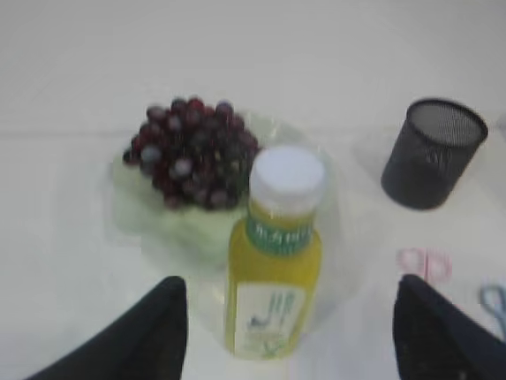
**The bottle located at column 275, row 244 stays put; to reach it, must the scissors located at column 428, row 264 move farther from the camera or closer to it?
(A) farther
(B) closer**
B

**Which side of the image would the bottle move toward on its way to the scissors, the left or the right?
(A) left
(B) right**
B

